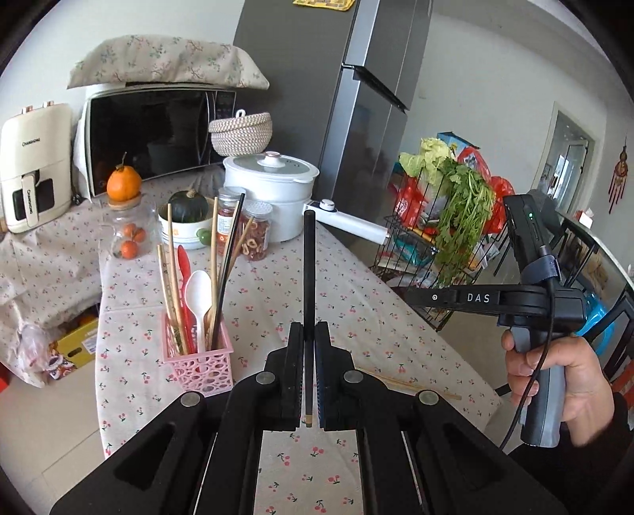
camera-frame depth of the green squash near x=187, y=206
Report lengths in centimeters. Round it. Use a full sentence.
Measured from the camera, the green squash near x=187, y=206 is 48 cm away.
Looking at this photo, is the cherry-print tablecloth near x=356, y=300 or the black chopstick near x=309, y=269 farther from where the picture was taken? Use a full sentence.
From the camera's viewpoint, the farther of the cherry-print tablecloth near x=356, y=300 and the black chopstick near x=309, y=269 is the cherry-print tablecloth.
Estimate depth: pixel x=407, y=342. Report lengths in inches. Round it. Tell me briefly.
Pixel x=407, y=342 sits 16 in from the camera.
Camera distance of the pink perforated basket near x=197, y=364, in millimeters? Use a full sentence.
The pink perforated basket near x=197, y=364 sits 230 mm from the camera.
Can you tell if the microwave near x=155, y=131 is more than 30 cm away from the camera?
yes
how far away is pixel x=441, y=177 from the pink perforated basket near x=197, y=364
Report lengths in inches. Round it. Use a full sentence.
The segment joining the pink perforated basket near x=197, y=364 and pixel x=441, y=177 has a length of 23 in.
